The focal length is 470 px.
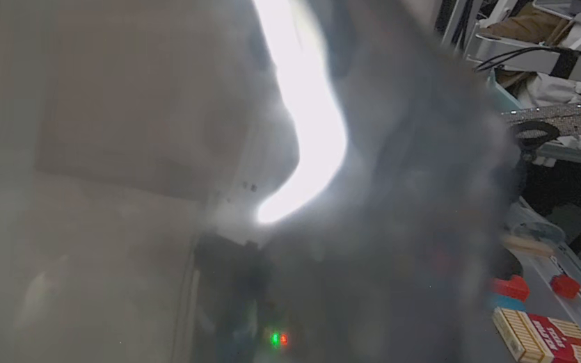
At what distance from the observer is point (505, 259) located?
0.858 meters

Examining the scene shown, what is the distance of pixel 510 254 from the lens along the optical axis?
34.54 inches

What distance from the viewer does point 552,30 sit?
746 mm

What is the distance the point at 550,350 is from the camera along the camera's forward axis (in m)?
0.720

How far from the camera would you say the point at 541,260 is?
2.965 feet

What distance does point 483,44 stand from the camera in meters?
0.727
